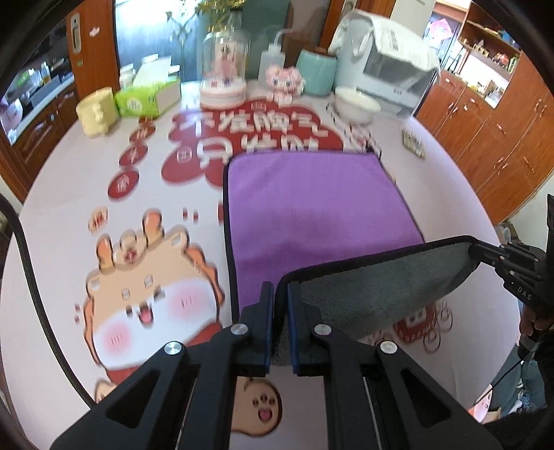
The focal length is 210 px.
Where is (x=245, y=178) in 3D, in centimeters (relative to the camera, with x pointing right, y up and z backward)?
(-4.1, 7.7, -28.4)

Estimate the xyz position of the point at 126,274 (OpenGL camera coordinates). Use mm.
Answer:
(-170, -45, -196)

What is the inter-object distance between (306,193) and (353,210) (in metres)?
0.070

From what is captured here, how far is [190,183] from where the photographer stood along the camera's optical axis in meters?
0.273

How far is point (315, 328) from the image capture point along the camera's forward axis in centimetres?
7.6

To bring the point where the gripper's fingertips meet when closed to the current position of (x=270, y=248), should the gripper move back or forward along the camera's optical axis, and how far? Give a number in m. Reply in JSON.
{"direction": "forward", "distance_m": 0.107}

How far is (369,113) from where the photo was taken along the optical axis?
38.9 centimetres

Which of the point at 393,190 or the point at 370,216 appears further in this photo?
the point at 393,190

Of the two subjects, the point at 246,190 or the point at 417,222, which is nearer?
the point at 246,190

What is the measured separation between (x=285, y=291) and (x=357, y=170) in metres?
0.296

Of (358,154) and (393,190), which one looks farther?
(358,154)

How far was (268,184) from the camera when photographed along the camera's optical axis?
28.4 cm

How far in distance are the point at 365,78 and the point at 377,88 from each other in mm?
46

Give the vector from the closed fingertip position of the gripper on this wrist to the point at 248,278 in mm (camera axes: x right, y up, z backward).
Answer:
(-28, -11, -86)

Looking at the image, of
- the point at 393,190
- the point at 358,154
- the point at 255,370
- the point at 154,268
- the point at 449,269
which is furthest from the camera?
the point at 358,154

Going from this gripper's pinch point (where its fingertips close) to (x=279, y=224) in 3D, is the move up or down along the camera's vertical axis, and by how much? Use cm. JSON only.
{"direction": "up", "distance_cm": 4.6}

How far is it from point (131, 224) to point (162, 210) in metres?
0.047

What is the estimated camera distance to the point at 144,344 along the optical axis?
0.165m

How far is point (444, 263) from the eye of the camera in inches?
5.89

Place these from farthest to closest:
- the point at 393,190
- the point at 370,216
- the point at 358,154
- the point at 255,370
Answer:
1. the point at 358,154
2. the point at 393,190
3. the point at 370,216
4. the point at 255,370

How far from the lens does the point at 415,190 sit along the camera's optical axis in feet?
1.151

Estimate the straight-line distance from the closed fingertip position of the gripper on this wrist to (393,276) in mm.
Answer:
85

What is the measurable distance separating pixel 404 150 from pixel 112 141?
0.660m

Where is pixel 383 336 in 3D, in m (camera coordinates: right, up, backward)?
(0.125, -0.119, -0.205)

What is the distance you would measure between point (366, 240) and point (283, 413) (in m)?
0.230

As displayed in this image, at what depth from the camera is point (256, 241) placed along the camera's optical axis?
0.239 m

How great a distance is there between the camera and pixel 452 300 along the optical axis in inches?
9.46
